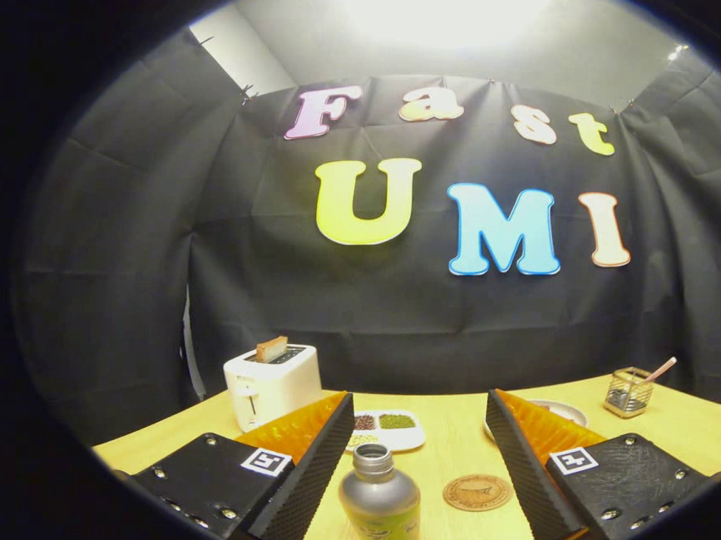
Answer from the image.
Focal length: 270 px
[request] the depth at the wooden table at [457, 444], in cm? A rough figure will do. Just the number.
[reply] 32
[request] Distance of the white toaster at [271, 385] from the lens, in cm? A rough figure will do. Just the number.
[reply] 36
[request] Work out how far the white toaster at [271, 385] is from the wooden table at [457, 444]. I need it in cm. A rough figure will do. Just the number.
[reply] 31
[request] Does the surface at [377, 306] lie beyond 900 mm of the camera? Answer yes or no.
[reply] No
